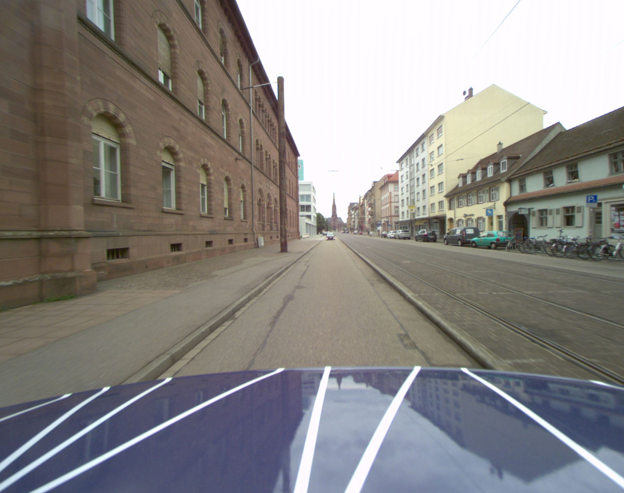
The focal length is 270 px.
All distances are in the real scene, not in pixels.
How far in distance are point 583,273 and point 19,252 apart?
15.6 meters

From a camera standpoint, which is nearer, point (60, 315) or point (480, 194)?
point (60, 315)

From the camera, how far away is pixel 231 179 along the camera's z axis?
18344mm

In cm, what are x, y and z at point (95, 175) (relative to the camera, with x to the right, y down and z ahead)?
(-655, -218, 844)

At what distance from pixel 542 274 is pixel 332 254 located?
39.9ft

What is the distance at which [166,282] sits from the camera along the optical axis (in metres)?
8.73

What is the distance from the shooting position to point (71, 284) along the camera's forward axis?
6140mm

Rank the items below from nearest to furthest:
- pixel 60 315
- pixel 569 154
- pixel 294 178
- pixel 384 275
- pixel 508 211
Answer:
pixel 60 315, pixel 384 275, pixel 569 154, pixel 508 211, pixel 294 178

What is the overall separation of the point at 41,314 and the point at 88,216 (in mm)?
3318

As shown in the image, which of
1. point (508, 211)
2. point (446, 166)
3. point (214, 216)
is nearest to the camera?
point (214, 216)

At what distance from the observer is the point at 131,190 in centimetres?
942

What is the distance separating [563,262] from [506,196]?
15009 mm

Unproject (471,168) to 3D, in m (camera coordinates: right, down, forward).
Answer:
(22.96, -11.16, 36.13)

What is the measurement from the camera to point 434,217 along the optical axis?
4076 cm

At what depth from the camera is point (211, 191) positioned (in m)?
15.4

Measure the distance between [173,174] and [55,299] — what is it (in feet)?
28.2

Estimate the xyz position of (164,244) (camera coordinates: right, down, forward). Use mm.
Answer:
(-5854, -102, 11078)

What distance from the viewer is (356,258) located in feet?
51.7

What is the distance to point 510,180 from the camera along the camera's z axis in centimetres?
2346

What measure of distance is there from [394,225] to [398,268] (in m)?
66.4

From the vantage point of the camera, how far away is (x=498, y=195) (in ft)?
81.6

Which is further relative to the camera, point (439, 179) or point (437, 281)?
point (439, 179)

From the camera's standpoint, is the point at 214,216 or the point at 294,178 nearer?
the point at 214,216
